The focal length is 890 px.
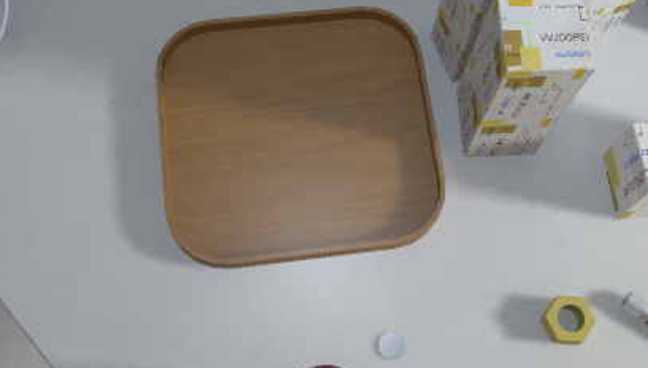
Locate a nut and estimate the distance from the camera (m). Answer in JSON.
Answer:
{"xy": [577, 310], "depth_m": 0.772}

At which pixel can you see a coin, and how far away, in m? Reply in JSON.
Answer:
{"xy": [392, 346], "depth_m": 0.769}

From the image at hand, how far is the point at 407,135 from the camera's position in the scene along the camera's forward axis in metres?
0.830

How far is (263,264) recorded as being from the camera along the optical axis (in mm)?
787

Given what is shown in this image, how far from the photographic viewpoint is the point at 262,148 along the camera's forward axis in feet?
2.696

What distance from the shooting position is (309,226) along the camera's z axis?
800 millimetres

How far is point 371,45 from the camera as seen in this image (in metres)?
0.859

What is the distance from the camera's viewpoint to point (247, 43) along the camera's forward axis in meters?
0.855

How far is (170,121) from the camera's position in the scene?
82.8cm

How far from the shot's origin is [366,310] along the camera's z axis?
0.780 m
